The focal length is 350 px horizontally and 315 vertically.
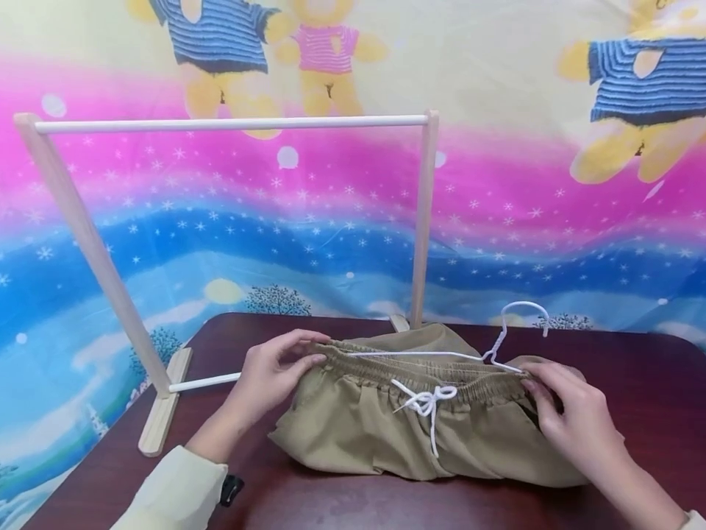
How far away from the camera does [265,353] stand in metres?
0.413

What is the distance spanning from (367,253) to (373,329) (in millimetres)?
218

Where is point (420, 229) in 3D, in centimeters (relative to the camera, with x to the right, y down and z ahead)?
(10.0, -5.8, 50.3)

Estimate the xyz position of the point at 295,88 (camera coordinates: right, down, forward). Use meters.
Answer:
(-0.086, -0.302, 0.540)

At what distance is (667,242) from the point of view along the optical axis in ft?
1.860

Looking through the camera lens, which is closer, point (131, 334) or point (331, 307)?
point (131, 334)

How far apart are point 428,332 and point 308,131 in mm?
422

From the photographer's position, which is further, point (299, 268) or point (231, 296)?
point (231, 296)

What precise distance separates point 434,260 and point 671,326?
20.29 inches

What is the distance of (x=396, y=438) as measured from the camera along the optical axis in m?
0.436

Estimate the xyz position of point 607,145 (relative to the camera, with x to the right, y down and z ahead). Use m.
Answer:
(0.336, -0.176, 0.430)

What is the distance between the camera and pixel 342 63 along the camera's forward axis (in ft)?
1.579

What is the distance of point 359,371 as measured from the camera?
454 millimetres

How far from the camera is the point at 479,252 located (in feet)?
1.894

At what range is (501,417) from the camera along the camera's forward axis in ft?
1.331

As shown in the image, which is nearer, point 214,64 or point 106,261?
point 106,261

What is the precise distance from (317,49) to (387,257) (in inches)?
15.30

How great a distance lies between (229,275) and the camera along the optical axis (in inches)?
29.03

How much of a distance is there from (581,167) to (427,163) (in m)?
0.215

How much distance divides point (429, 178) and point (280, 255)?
339 mm

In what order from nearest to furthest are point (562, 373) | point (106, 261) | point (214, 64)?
point (562, 373), point (106, 261), point (214, 64)

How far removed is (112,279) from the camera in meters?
0.456

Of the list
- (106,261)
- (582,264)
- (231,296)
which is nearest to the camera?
(106,261)
